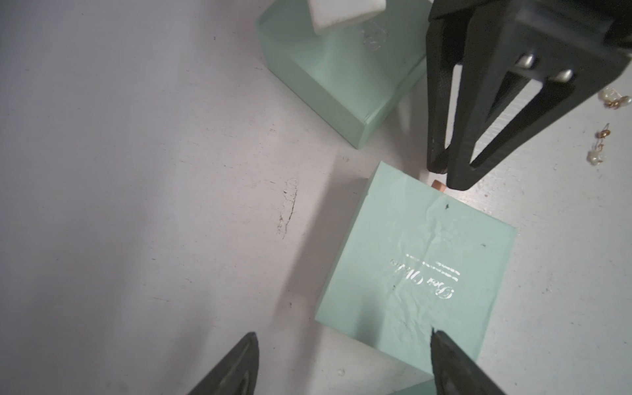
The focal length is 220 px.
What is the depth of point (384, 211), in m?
0.128
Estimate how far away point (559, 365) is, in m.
0.162
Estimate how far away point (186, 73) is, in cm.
16.1
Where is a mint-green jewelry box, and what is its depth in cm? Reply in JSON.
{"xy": [415, 276], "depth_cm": 12.5}
